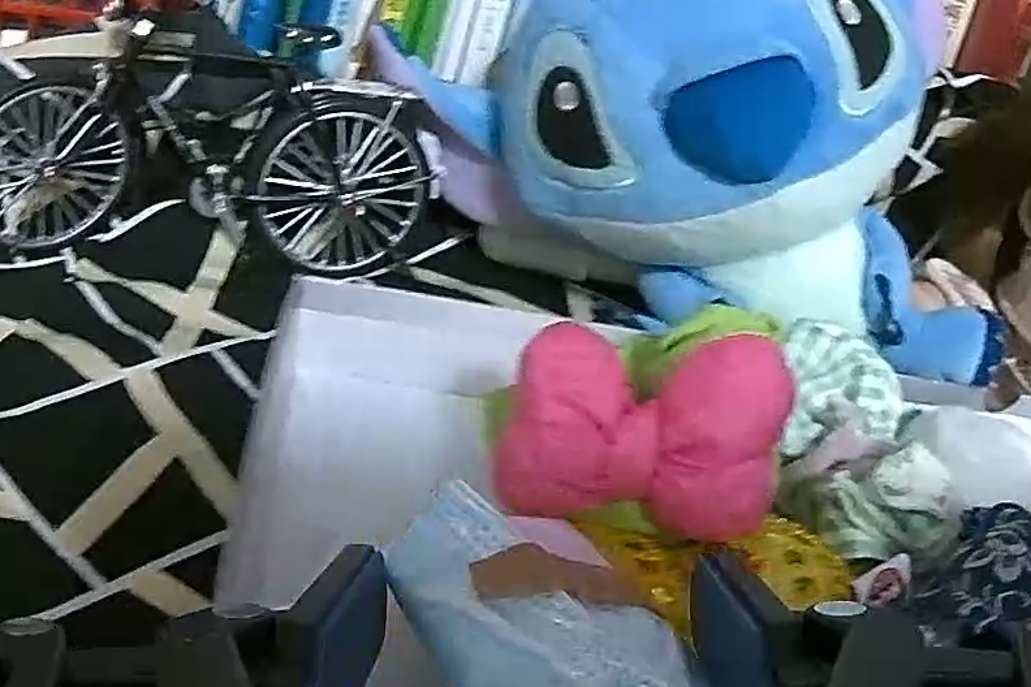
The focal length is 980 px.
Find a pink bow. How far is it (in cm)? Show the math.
Location: (637, 431)
Opposite edges: (512, 405), (776, 444)
Apparent size = √((776 − 512)² + (444 − 405)²) = 267 px
Actual size ≈ 6.0 cm
Distance = focal length × actual size / apparent size = 980 × 6.0 / 267 = 22.0 cm
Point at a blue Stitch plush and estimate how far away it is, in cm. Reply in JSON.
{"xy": [721, 138], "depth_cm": 28.3}
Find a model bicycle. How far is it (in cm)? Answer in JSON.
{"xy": [188, 138], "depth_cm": 33.3}
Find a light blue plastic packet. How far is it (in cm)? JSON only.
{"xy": [565, 685], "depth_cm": 13.3}
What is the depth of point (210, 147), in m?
0.337
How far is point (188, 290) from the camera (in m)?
0.318
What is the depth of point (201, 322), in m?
0.305
